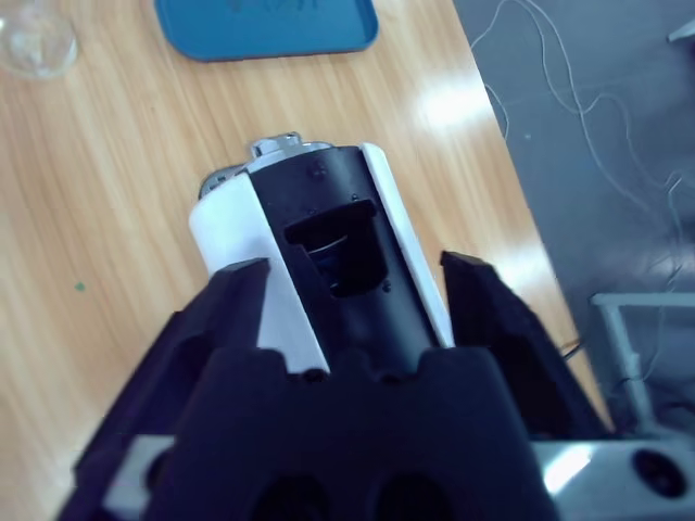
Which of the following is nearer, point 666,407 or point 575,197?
point 575,197

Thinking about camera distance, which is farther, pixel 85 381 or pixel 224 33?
pixel 224 33

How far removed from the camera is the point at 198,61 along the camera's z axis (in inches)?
12.53

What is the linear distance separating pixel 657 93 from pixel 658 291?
1303 mm

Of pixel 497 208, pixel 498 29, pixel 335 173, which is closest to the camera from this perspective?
pixel 335 173

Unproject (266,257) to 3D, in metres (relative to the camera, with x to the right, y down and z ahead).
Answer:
(-0.034, -0.007, 0.122)

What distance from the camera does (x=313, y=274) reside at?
12.4 cm

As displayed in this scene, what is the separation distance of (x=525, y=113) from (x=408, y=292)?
5.910 feet

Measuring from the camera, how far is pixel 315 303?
123mm

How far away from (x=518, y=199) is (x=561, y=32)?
6.394ft

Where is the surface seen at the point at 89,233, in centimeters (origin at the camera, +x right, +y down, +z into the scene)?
(-23.2, -3.6, 27.8)

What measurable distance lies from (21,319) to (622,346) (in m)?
2.08

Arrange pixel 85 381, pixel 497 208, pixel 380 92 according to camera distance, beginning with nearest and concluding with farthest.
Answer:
pixel 85 381 → pixel 380 92 → pixel 497 208

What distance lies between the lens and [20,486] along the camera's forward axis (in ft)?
0.81

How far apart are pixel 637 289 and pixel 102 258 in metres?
2.28

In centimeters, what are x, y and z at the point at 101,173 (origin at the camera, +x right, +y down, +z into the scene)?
(-22.7, -9.1, 28.4)

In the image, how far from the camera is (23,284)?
25.9cm

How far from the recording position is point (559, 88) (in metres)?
1.65

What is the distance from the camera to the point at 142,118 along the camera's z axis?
0.30 metres

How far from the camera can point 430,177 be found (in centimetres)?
40.7

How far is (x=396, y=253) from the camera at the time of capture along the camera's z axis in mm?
137

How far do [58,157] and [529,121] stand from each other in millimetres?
1805
